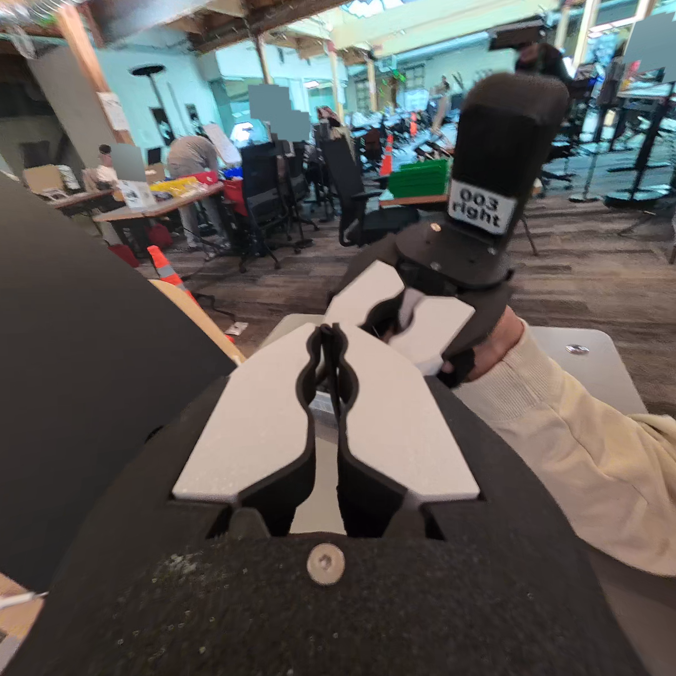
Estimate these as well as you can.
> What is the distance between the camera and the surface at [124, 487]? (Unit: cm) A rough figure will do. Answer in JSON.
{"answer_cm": 6}
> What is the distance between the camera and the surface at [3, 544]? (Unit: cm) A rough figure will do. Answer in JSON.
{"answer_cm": 24}
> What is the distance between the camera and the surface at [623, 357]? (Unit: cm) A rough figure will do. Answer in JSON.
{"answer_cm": 150}
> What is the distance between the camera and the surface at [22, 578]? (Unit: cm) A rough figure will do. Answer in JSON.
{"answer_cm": 24}
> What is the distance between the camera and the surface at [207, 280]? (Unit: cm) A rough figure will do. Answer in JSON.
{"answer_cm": 318}
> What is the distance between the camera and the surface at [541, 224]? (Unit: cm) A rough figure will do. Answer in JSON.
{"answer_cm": 298}
